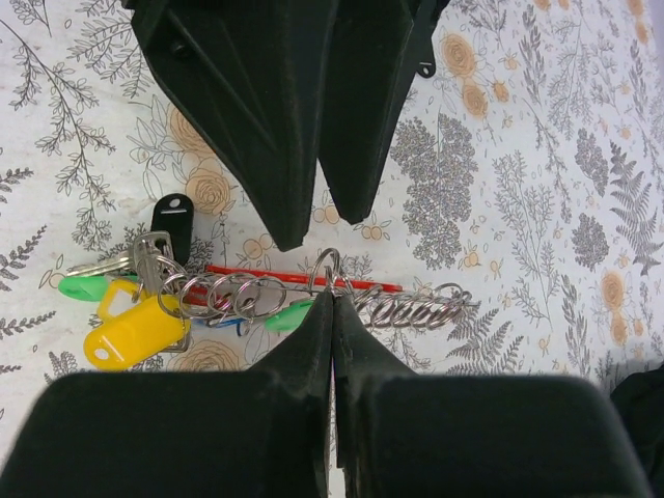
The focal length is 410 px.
farther-by pixel [610, 103] vs pixel [430, 122] - 13.2 centimeters
deeper object, pixel [385, 220] vs pixel [584, 176] - Pixel [584, 176]
pixel [566, 194] z-depth - 40.0 centimeters
depth reading for pixel [464, 119] - 34.4 centimeters
pixel [640, 84] observed depth - 49.6 centimeters
real distance pixel [610, 103] to pixel [566, 194] - 15.2 centimeters
